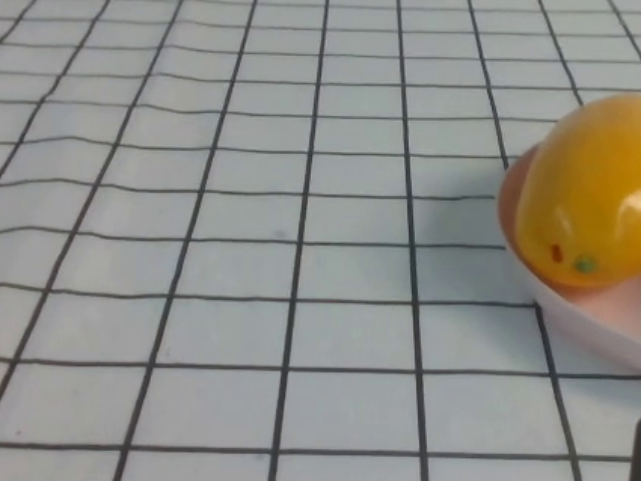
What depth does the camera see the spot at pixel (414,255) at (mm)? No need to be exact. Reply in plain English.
Approximately 384 mm.
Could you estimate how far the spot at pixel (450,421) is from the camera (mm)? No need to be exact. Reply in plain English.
The depth is 306 mm.
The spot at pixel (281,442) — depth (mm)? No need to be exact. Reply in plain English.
The spot at pixel (281,442) sits about 300 mm away.
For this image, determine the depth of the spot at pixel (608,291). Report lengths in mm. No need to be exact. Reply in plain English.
The spot at pixel (608,291) sits about 355 mm away.
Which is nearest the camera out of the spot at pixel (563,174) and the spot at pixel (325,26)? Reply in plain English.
Pretty sure it's the spot at pixel (563,174).
